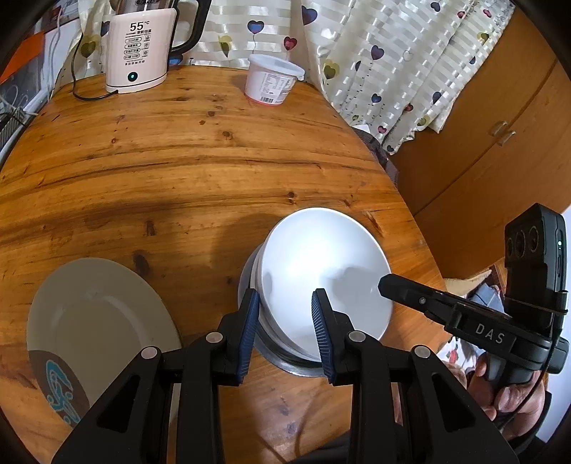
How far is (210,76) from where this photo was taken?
15.51 inches

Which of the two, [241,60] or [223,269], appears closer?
[223,269]

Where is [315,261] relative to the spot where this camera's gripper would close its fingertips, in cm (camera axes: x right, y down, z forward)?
(2.6, -1.7, 4.6)

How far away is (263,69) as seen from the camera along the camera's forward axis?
1.033ft

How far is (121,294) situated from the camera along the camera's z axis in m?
0.13

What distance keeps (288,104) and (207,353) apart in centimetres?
49.6

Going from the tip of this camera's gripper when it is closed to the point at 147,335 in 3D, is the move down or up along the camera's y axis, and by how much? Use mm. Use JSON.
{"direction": "down", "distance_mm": 34}

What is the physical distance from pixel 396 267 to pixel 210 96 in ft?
1.47

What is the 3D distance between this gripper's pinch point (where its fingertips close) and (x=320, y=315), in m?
0.04

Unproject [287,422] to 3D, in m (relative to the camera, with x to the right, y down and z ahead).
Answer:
(0.004, 0.166, 0.147)

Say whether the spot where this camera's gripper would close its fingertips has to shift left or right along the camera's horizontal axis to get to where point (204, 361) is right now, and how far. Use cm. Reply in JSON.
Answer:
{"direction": "left", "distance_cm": 2.7}

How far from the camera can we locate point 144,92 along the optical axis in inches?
11.42

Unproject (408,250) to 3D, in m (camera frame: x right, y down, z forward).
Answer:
(0.206, 0.019, 0.323)

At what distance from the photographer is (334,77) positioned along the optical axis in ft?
1.92

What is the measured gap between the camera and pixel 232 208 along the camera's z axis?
238mm

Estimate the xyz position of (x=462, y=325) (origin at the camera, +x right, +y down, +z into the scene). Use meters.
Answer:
(0.106, 0.051, 0.090)

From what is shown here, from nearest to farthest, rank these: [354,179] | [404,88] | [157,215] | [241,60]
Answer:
[157,215] < [354,179] < [241,60] < [404,88]

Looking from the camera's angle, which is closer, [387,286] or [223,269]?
[387,286]

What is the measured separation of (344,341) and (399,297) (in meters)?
0.09

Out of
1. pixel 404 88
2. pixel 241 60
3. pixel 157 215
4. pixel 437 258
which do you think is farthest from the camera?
pixel 437 258

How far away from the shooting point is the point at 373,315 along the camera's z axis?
153 mm

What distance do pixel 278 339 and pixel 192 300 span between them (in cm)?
9.3

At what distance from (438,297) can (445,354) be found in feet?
0.87

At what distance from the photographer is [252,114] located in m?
0.35

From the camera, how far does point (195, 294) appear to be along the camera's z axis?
0.592ft

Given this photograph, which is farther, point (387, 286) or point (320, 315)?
point (387, 286)

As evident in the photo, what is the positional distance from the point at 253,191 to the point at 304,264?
5.13 inches
